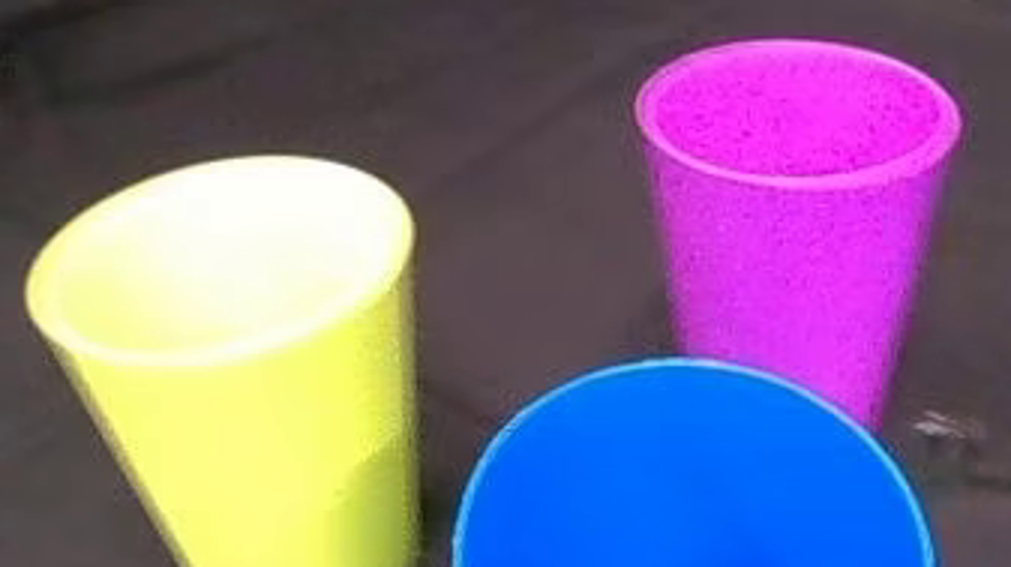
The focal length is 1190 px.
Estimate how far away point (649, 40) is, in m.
0.472
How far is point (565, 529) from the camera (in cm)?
17.3
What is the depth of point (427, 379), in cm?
30.3
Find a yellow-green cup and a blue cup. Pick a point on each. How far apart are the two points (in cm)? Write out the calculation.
Yellow-green cup: at (223, 310), depth ≈ 23.4 cm
Blue cup: at (697, 559), depth ≈ 17.9 cm
Offset across the image ≈ 9.6 cm
Depth offset = 23.4 − 17.9 = 5.5 cm
Distance = √(offset across the image² + depth offset²) = √(9.6² + 5.5²) = 11.1 cm
